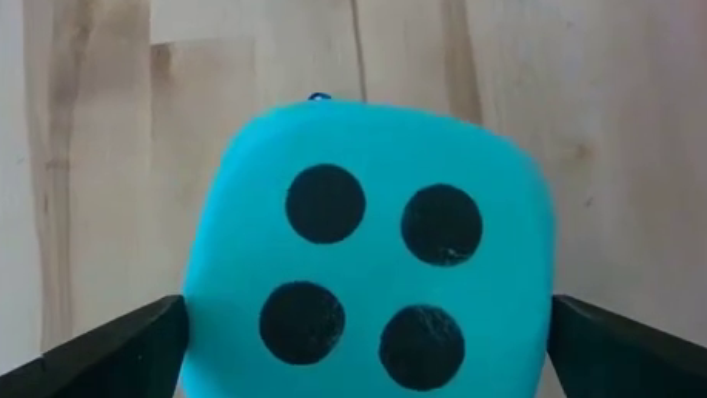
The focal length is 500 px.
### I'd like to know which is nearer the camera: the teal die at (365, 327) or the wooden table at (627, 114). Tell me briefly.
the teal die

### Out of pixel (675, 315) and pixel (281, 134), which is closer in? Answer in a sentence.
The nearer one is pixel (281, 134).

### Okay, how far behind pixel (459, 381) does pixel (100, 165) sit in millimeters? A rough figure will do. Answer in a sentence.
It's 97 millimeters deeper.

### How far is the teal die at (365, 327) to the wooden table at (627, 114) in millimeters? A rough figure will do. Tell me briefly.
Around 151 millimeters.

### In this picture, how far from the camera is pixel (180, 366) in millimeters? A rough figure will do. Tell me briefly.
100 millimeters from the camera.

